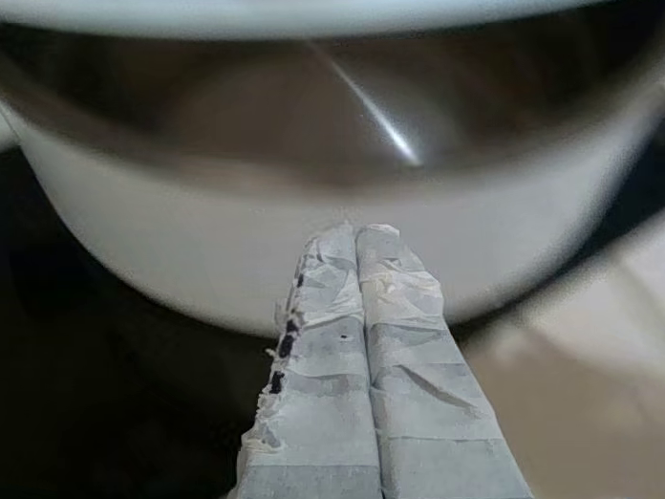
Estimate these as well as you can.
Question: For this image, determine the depth of pixel column 646, row 265. No need to be exact. Reply in plain English.
Answer: Pixel column 646, row 265 sits 32 cm from the camera.

Question: For this image, determine the depth of pixel column 460, row 487. No need to be exact. Reply in plain English.
Answer: Pixel column 460, row 487 sits 8 cm from the camera.

Question: For this image, determine the depth of pixel column 424, row 305. No need to be exact. Reply in plain English.
Answer: Pixel column 424, row 305 sits 11 cm from the camera.

Question: For this image, determine the depth of pixel column 349, row 126. No need to be exact. Reply in plain English.
Answer: Pixel column 349, row 126 sits 37 cm from the camera.

Question: For this image, determine the depth of pixel column 228, row 210. No need to be exact. Reply in plain English.
Answer: Pixel column 228, row 210 sits 21 cm from the camera.

Question: For this image, determine the depth of pixel column 599, row 20. No need to be exact. Reply in plain English.
Answer: Pixel column 599, row 20 sits 32 cm from the camera.

Question: How far is pixel column 424, row 305 away from pixel column 646, row 265? No need to be exact. Reply in plain English.
Answer: Measured in 3D, the distance from pixel column 424, row 305 to pixel column 646, row 265 is 25 cm.

